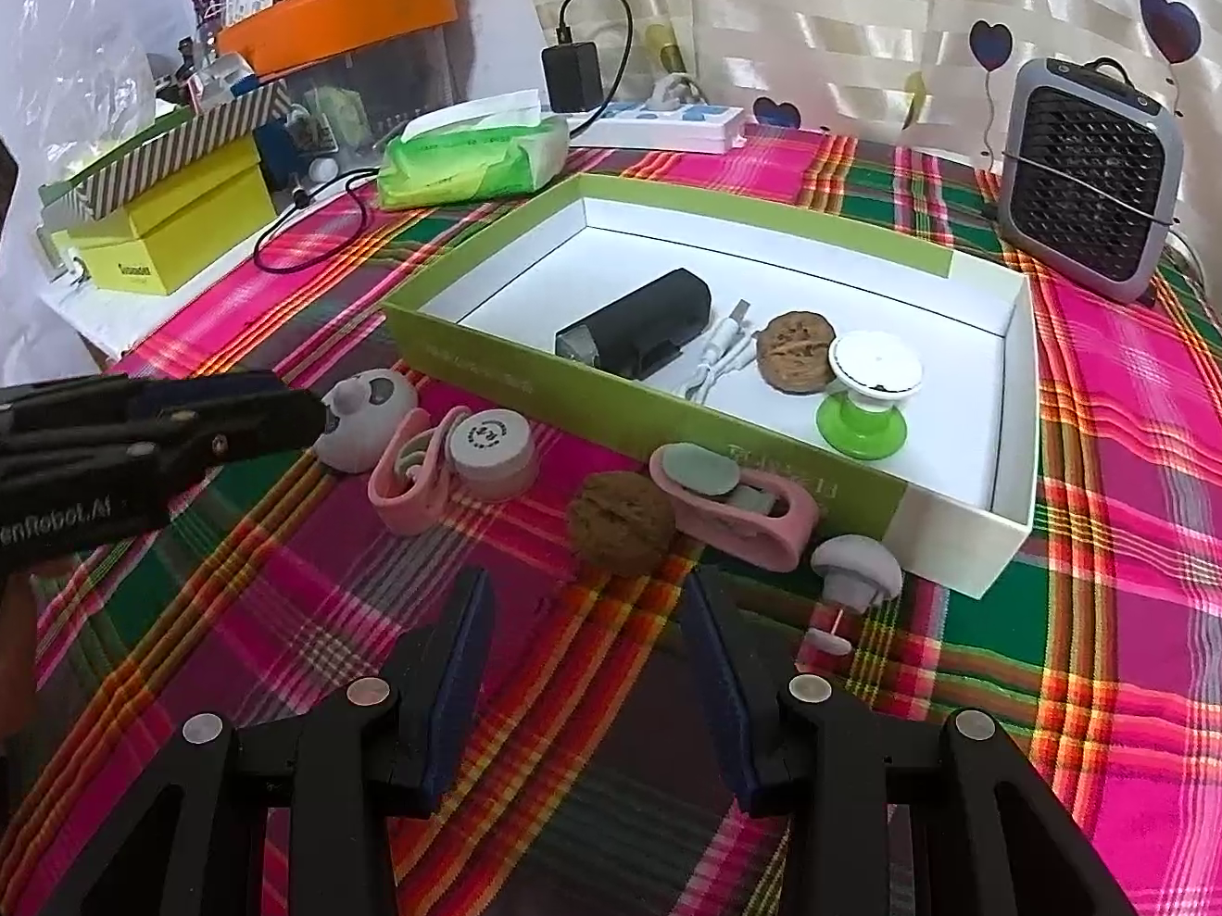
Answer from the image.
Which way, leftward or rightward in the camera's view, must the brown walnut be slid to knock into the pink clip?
leftward
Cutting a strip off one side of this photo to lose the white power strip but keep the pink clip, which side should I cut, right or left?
right
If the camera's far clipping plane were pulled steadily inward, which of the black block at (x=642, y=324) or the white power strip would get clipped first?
the white power strip
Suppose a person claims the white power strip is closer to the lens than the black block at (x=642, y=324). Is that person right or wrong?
wrong
